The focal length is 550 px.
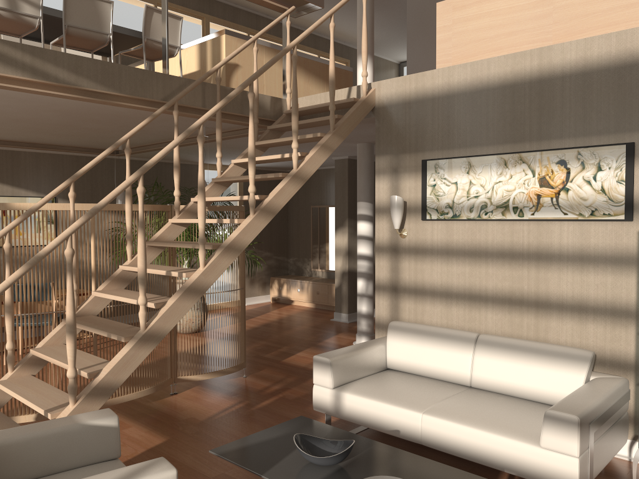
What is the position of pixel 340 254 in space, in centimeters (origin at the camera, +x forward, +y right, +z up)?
(809, 31, -21)

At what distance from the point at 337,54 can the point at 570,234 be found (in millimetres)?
8515

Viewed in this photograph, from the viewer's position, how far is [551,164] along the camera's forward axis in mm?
3770

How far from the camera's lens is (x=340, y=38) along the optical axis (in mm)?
11113

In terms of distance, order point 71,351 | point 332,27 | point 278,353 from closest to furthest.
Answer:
point 71,351, point 332,27, point 278,353

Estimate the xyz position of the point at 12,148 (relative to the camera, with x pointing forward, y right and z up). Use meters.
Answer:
(6.82, -3.79, 1.12)

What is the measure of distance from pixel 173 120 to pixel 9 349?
2.67 m

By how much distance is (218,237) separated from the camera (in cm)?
735

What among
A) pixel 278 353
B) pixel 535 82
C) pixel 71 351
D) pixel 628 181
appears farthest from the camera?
pixel 278 353

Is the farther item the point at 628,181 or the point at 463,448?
the point at 628,181

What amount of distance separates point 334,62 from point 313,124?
624 millimetres

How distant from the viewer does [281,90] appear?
268 inches

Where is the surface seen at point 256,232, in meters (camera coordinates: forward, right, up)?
(3.83, -0.44, 0.05)

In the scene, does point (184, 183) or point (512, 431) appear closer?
point (512, 431)

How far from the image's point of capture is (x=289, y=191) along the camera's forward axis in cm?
405

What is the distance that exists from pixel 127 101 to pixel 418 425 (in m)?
3.18

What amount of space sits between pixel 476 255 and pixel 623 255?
1003 mm

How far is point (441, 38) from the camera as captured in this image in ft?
14.9

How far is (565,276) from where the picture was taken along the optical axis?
3747 mm

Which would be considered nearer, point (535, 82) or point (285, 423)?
point (285, 423)

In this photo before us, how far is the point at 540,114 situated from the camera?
3.83 meters

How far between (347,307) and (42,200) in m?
5.05

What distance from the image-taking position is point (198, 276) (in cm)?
349
